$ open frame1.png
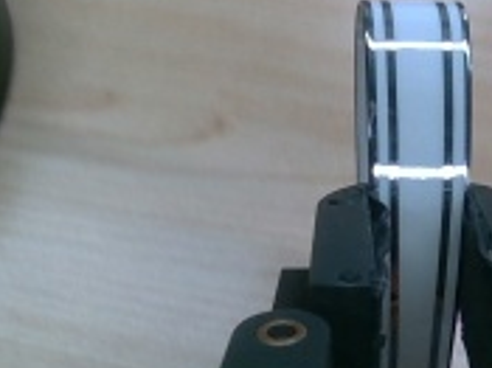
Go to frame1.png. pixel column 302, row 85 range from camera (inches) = 8
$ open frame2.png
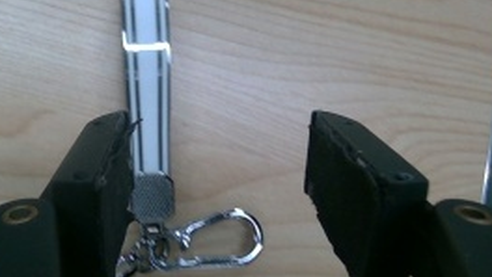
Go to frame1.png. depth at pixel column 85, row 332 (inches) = 7
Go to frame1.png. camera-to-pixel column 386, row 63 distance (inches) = 4
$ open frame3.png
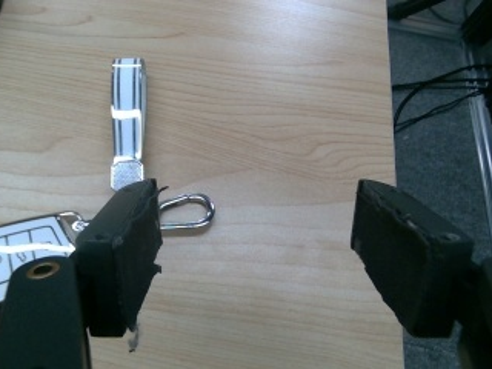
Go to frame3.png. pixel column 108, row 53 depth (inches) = 9
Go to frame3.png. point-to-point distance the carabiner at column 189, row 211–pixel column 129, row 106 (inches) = 3
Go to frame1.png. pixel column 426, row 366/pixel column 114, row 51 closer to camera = pixel column 426, row 366
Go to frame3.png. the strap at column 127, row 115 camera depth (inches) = 7
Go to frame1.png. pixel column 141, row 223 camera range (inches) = 7
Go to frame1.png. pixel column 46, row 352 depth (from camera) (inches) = 7
